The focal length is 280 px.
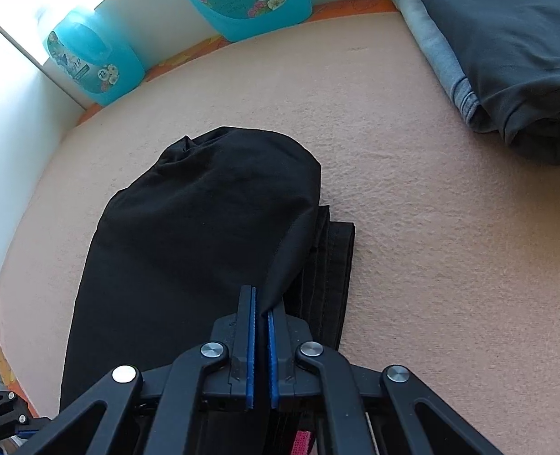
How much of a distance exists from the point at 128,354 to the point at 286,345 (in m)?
0.110

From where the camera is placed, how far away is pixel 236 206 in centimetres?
13.6

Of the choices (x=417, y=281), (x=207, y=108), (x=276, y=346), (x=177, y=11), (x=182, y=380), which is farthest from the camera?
(x=177, y=11)

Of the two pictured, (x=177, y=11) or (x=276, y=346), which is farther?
(x=177, y=11)

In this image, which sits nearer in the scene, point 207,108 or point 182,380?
point 182,380

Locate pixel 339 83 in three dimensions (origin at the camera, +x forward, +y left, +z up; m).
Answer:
(0.207, -0.052, 0.118)

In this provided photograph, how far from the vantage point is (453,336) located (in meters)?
0.106

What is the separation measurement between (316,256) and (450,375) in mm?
89

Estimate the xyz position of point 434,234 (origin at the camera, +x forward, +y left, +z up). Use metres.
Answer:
(0.130, -0.081, -0.004)

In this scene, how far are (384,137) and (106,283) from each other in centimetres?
20.6

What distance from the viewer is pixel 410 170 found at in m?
0.151

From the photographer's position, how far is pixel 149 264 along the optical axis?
0.149m

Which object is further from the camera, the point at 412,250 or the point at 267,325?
the point at 412,250

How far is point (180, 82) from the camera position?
33.2 centimetres

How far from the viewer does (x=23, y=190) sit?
1.496 feet

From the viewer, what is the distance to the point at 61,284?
0.778 ft

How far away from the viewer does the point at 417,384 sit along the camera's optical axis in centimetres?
6.1

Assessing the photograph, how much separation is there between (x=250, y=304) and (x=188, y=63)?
0.400m

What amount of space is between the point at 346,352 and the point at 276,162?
0.099 metres

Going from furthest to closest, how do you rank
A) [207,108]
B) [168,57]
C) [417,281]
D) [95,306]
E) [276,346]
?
[168,57] → [207,108] → [95,306] → [417,281] → [276,346]

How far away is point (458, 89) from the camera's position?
139 millimetres

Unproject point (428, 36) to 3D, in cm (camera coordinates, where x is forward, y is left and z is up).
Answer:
(16.8, -12.8, 15.6)

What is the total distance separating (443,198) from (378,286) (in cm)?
6.1
